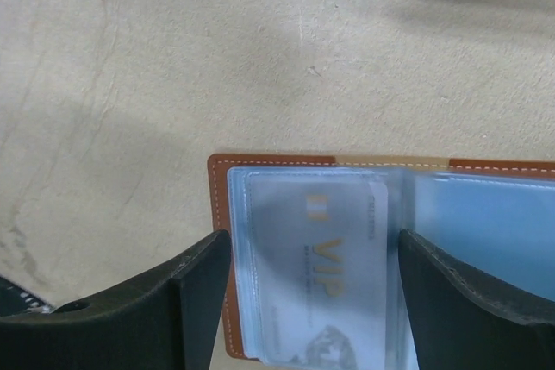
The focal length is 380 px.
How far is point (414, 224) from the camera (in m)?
0.147
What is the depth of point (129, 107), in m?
0.176
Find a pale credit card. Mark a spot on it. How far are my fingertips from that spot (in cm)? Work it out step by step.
Where the fingertips would meet: at (314, 237), depth ≈ 15.0 cm
Pale credit card: at (317, 214), depth ≈ 15.3 cm
Forward = object depth − fingertip depth = 15.3 − 15.0 = 0.3 cm
Right of the fingertips ≈ 0.1 cm
Down from the fingertips ≈ -0.9 cm
Total distance = √(forward² + right² + down²) = √(0.3² + 0.1² + (-0.9)²) = 1.0 cm
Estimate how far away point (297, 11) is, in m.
0.144
